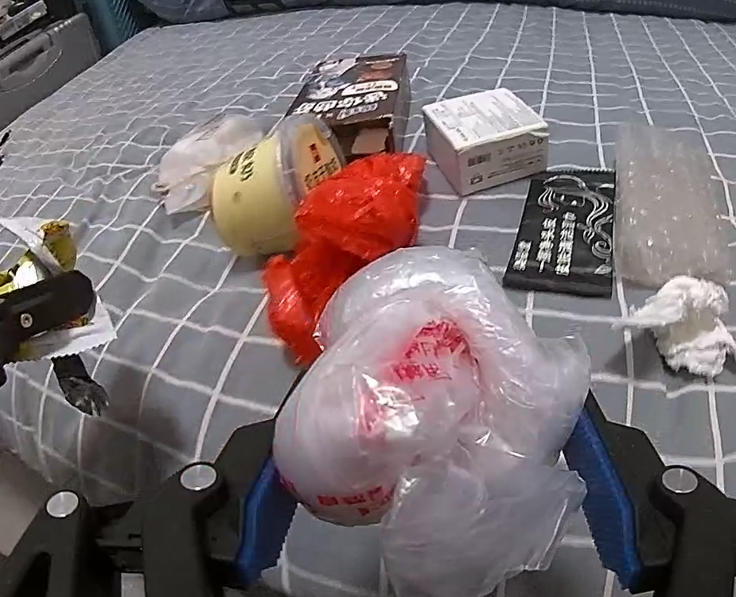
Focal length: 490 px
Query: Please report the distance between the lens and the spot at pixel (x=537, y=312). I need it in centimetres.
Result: 23.3
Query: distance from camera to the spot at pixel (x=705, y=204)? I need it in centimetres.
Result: 23.2
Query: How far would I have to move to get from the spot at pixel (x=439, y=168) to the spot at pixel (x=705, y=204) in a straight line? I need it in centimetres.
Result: 19.0
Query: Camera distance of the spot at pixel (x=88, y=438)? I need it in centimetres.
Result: 24.9
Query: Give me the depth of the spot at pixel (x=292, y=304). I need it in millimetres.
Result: 185
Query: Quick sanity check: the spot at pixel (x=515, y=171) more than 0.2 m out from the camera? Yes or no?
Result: Yes
